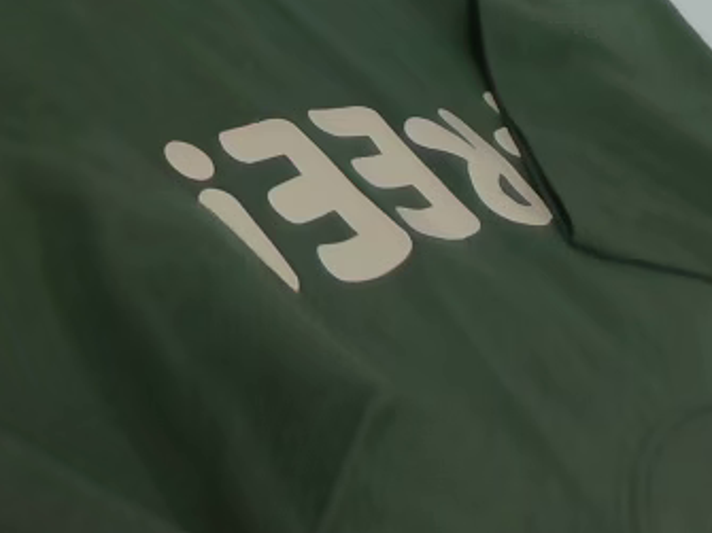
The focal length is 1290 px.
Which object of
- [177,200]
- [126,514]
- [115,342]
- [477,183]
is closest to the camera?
[126,514]

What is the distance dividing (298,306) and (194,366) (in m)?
0.028

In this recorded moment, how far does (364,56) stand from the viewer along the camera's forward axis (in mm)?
408

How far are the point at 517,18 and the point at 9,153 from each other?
23.1 cm

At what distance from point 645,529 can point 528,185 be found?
13.1 centimetres

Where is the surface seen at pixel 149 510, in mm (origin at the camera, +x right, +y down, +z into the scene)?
(-36, 43, 226)

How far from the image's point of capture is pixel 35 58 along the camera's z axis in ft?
1.019

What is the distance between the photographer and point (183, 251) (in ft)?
0.868

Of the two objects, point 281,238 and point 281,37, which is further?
point 281,37

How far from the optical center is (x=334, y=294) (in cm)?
31.1

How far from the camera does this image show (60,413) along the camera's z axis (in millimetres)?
234

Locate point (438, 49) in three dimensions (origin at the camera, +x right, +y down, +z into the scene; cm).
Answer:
(2.8, -7.4, 44.1)

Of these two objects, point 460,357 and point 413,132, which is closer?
point 460,357

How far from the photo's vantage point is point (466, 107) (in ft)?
1.385

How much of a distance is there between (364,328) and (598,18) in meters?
0.237

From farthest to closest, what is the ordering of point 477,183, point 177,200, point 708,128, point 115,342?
point 708,128
point 477,183
point 177,200
point 115,342

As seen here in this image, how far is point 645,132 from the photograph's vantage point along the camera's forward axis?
0.457 m

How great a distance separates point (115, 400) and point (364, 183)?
0.132 metres

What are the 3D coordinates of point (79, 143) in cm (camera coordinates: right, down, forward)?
(-6.3, -2.8, 29.3)

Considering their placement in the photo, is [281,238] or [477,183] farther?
[477,183]

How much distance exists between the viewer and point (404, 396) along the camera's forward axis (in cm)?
29.7

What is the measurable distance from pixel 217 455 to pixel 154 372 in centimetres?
2.1

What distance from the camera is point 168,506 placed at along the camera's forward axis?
0.758ft
